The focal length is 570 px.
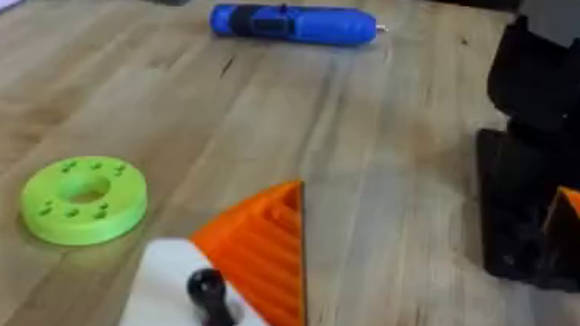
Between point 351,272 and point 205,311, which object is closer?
point 205,311

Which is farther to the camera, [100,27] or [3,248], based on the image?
[100,27]

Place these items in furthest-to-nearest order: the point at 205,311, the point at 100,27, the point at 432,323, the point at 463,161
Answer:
the point at 100,27 > the point at 463,161 > the point at 432,323 > the point at 205,311

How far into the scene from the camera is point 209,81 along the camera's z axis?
2.024ft

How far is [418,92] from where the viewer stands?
63.4 centimetres

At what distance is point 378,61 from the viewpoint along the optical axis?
0.697 metres

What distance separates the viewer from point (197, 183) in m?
0.469

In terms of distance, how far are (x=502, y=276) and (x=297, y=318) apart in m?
0.286

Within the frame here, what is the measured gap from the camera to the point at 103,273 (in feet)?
1.244

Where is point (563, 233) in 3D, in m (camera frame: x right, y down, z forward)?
(0.079, 0.020, 0.164)

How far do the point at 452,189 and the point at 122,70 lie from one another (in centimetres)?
37.0

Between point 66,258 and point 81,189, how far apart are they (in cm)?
6.6

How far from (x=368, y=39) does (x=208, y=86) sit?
0.743 ft

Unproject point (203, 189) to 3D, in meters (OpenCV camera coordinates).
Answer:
(-0.070, 0.022, 0.461)

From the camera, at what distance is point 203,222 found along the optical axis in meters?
0.429

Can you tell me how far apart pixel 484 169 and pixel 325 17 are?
300mm

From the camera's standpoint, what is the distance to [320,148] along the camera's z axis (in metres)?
0.525

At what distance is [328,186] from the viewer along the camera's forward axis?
478 mm

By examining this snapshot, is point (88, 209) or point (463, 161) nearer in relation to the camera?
point (88, 209)

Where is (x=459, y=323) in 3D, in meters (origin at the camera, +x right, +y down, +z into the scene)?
(0.110, 0.105, 0.368)

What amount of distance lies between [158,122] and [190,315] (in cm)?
41.3

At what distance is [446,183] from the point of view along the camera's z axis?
0.496 meters

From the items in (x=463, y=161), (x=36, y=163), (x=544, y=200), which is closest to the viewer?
(x=544, y=200)
